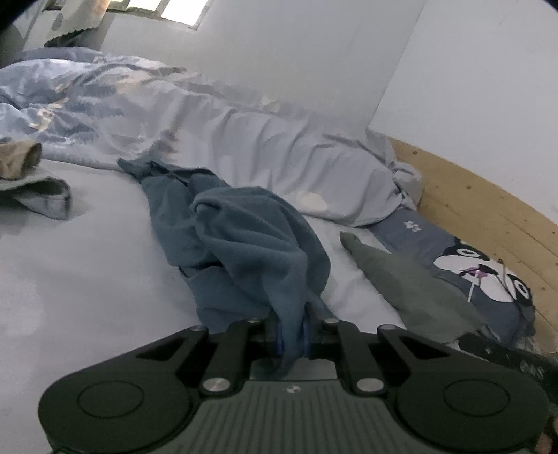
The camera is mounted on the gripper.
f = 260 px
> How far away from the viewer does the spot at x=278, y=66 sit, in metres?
Roughly 1.079m.
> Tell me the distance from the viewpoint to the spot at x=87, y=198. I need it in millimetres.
Roughly 281mm.
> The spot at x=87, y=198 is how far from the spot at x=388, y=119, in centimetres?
Roughly 150.7cm.
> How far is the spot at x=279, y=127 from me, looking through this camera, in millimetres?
Roughly 829mm.
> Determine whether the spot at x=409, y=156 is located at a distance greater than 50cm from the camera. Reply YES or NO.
YES.
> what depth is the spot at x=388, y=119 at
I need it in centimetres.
Roughly 132.8cm.
